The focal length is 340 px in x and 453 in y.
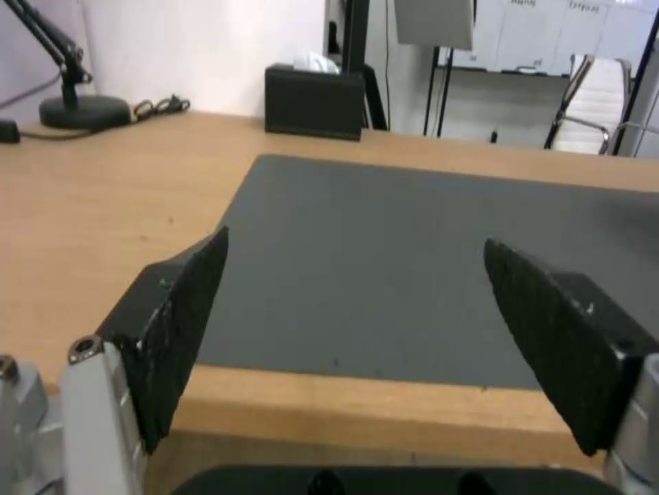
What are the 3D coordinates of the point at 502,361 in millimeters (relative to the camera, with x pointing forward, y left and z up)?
(237, -124, -61)

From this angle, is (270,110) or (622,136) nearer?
(270,110)

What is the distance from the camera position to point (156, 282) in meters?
0.093

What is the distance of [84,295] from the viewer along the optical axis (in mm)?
256

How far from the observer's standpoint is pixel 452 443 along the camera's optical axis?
0.201 meters

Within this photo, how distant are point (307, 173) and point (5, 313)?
0.362 m

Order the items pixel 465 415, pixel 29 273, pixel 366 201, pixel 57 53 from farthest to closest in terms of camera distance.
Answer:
pixel 57 53, pixel 366 201, pixel 29 273, pixel 465 415

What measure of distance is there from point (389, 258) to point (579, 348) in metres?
0.254

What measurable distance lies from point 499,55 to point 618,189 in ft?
7.916

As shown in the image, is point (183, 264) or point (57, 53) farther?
point (57, 53)

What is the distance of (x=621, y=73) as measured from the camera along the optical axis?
2262mm

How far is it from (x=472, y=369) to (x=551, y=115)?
3408mm

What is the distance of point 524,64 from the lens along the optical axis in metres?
2.619

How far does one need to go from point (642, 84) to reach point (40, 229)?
3781 millimetres

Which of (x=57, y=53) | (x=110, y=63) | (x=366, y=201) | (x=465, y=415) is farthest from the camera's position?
(x=110, y=63)

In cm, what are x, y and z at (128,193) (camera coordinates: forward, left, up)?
(40.7, 24.7, 5.0)

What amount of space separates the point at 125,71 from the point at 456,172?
759mm

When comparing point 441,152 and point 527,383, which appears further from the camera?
point 441,152

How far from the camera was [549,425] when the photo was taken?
7.87 inches

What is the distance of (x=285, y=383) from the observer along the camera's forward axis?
20.8 cm

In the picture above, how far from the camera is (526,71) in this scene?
8.637ft

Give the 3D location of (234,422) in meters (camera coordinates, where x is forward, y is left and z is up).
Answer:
(0.202, 0.058, -0.079)

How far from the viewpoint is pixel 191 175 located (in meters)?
0.468
